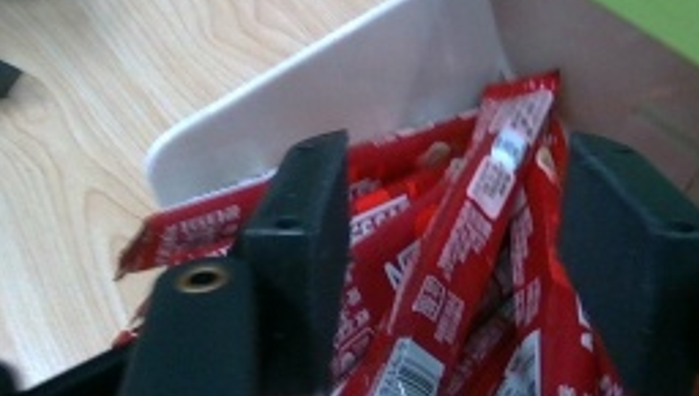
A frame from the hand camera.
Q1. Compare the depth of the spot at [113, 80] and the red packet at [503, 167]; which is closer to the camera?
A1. red packet at [503, 167]

